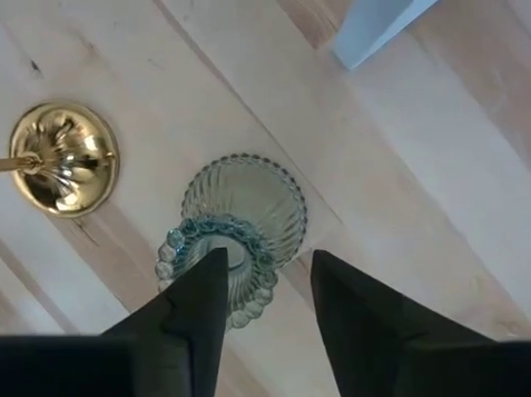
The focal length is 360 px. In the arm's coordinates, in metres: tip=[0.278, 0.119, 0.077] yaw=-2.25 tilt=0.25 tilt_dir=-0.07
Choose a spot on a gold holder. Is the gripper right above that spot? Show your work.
Gold holder: at (61, 162)
Going straight down, the gripper lands at: (282, 213)
Gap right in the picture ~ -0.121 m
Gap up in the picture ~ 0.026 m
Picture right, in the arm's axes = (cos(yaw), sin(yaw)) = (cos(-2.25), sin(-2.25)) = (-0.628, -0.778)
Picture up, in the arm's axes = (-sin(yaw), cos(yaw)) = (0.778, -0.628)
Move = gap right * picture right + gap up * picture up = -0.121 * (-0.628, -0.778) + 0.026 * (0.778, -0.628) = (0.096, 0.078) m
Target = tip + move = (0.278, 0.119) + (0.096, 0.078) = (0.374, 0.197) m
Length of the move = sqrt(0.096**2 + 0.078**2) = 0.124 m
Lined up (within 0.02 m)? 0.124 >= 0.02, so no
